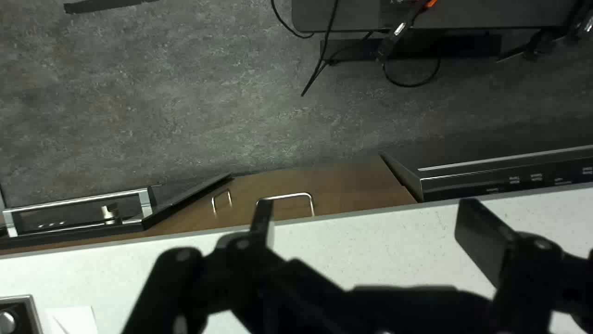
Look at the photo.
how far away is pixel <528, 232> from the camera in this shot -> 0.47m
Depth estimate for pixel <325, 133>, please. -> 1.41m
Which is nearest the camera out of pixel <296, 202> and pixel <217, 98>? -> Pixel <296, 202>
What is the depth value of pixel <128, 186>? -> 1.63m
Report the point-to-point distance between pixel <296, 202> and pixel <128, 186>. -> 1.27m
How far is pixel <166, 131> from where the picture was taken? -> 1.53m
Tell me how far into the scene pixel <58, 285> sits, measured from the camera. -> 0.61m
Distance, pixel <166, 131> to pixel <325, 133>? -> 0.72m
